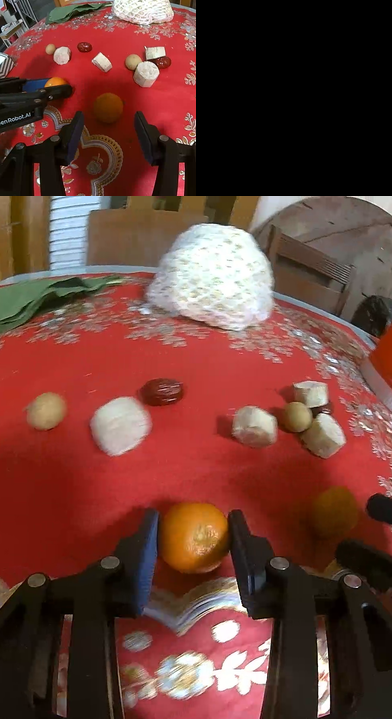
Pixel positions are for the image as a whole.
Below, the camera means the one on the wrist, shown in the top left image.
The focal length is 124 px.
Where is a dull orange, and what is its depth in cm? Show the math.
Pixel: (108, 110)
Edge pixels: (101, 122), (115, 94)
Apparent size = √((115 - 101)² + (122 - 94)²) = 31 px
Real size ≈ 3.4 cm
Depth = focal length × real size / apparent size = 124 × 3.4 / 31 = 13.6 cm
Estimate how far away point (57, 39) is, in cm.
29.5
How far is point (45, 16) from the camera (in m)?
1.96
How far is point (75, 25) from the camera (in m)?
0.33
